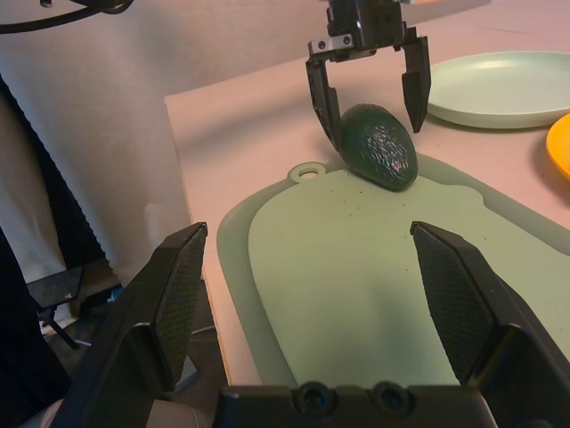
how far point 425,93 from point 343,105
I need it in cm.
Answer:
Roughly 18.5 cm.
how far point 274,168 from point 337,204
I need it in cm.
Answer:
Roughly 10.3 cm.
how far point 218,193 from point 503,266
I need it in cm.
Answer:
Roughly 25.7 cm.
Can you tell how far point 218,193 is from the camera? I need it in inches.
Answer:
Estimated at 14.3 in.
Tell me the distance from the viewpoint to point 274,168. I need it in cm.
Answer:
I'd estimate 38.2 cm.
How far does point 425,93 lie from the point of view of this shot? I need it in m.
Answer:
Depth: 0.307 m.
